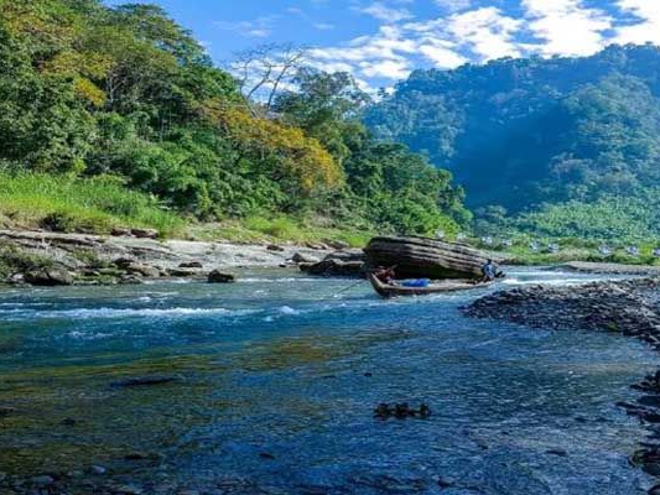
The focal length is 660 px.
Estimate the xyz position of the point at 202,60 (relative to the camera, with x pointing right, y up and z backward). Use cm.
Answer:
(-1355, 1999, -7127)

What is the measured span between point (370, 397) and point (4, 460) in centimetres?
449

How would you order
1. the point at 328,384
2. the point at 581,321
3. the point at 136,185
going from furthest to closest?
the point at 136,185, the point at 581,321, the point at 328,384

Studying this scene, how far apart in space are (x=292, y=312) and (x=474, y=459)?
12505mm

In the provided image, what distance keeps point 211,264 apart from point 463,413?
27614 mm

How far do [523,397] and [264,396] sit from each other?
3.57m

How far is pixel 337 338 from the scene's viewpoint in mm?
14303

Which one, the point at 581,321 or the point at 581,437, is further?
the point at 581,321

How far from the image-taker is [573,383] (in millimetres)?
9704

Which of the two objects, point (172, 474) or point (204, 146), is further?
point (204, 146)

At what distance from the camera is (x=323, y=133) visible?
73.5 metres

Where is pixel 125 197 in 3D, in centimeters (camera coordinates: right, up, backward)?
(-1181, 291, -3902)

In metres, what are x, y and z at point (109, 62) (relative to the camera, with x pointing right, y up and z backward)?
(-15.52, 13.07, -47.60)

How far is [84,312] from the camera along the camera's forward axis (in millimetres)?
17982

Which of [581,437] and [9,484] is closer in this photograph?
[9,484]

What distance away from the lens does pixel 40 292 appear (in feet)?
74.7

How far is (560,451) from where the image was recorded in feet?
22.0

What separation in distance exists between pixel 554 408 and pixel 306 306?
12681 mm

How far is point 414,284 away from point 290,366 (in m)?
13.4

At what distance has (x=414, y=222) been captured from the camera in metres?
77.6

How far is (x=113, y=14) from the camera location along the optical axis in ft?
199

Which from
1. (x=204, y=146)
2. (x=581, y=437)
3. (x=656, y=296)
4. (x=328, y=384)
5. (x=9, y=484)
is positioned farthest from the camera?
(x=204, y=146)

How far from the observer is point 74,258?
28.9 meters
